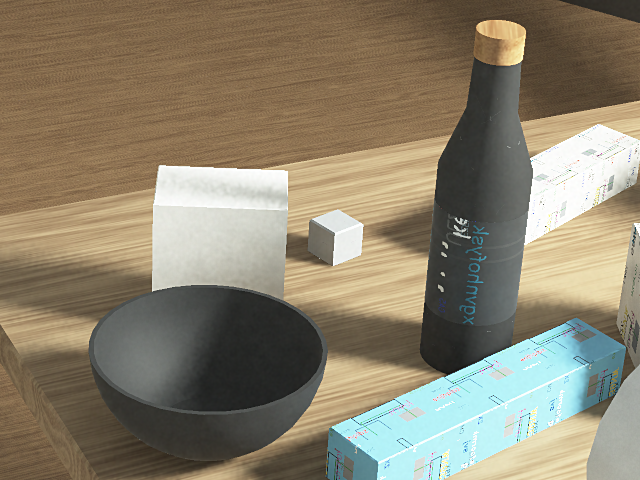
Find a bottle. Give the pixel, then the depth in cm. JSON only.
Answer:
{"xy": [479, 212], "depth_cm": 110.6}

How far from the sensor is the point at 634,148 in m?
1.397

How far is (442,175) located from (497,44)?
0.094 m

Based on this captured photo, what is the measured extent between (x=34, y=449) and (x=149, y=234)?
1.306m

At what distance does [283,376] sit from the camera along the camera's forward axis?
1116 mm

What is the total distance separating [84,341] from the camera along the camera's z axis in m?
1.179

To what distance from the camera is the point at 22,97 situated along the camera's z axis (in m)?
3.557

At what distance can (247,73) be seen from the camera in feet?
12.195

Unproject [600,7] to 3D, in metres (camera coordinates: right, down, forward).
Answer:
(0.643, -0.533, 4.118)

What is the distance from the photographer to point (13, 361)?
1.170 metres

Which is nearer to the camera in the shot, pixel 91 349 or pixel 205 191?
pixel 91 349

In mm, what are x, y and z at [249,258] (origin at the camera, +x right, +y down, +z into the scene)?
(-46, 12, 1169)

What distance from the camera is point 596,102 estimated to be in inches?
145.14

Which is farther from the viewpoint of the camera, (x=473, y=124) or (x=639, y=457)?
(x=473, y=124)

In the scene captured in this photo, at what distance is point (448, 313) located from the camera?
1.147 metres

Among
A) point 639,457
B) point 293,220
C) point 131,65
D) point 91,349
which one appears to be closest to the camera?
point 639,457

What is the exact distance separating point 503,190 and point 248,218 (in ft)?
0.551

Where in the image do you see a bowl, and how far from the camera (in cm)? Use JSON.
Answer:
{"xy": [207, 368], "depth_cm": 113.5}

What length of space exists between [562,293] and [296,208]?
21.7 centimetres
